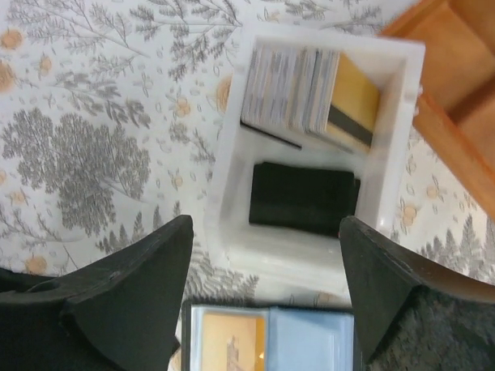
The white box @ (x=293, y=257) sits 124 millimeters from the gripper's fingertips.
